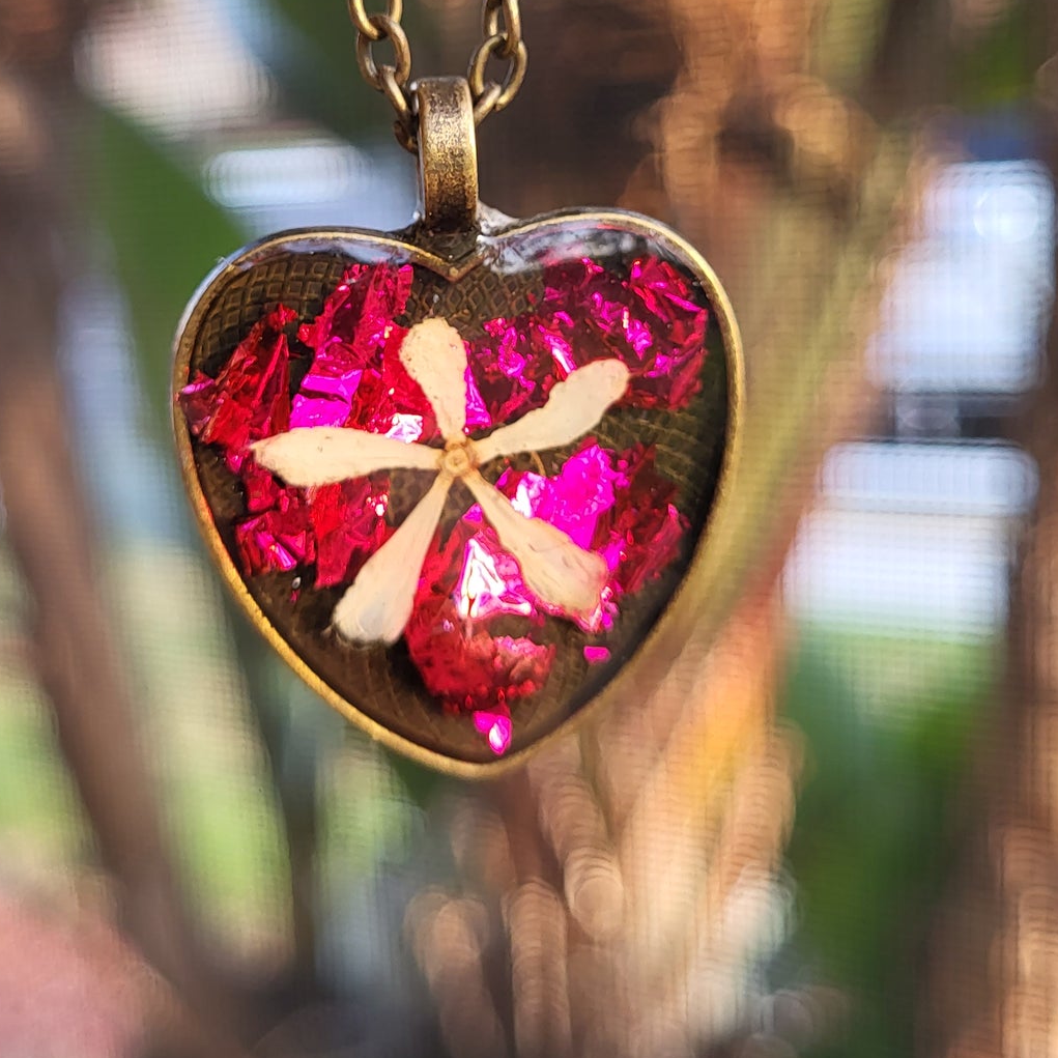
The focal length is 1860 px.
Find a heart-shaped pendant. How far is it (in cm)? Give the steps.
Position in the image: (462, 457)
Endpoints: (283, 655), (666, 230)
Size in pixels = √((666 - 283)² + (655 - 230)²) = 572 px
Physical size ≈ 2.7 cm
Distance from the camera = focal length · physical size / size in pixels = 1860 · 2.7 / 572 = 8.8 cm
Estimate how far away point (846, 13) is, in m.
0.12
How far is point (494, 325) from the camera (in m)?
0.09
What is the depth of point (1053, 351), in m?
0.12
